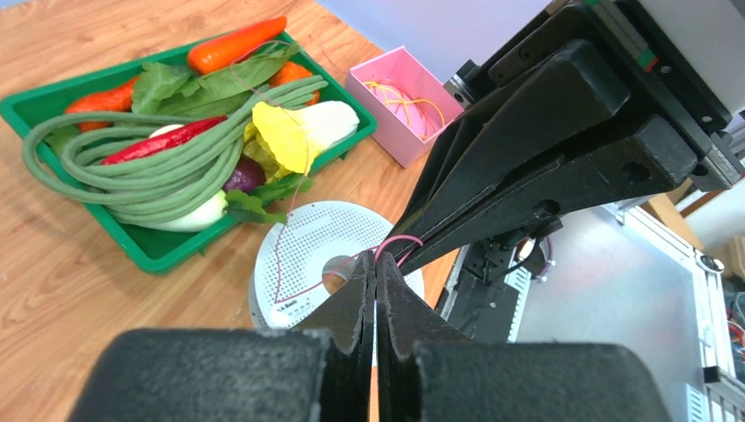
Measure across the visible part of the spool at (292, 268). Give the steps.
Physical span ≈ 18.0 cm
Endpoints: (250, 313), (356, 204)
Apparent span = sqrt((356 - 250)^2 + (313 - 204)^2) = 152 px
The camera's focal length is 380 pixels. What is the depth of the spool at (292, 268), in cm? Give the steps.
Distance = focal length * physical span / apparent span = 380 * 18.0 / 152 = 45.0 cm
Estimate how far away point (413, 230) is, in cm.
16.2
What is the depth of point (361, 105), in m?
0.59
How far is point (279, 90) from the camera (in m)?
0.51
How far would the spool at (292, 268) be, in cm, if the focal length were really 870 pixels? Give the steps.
Distance = focal length * physical span / apparent span = 870 * 18.0 / 152 = 103.0 cm
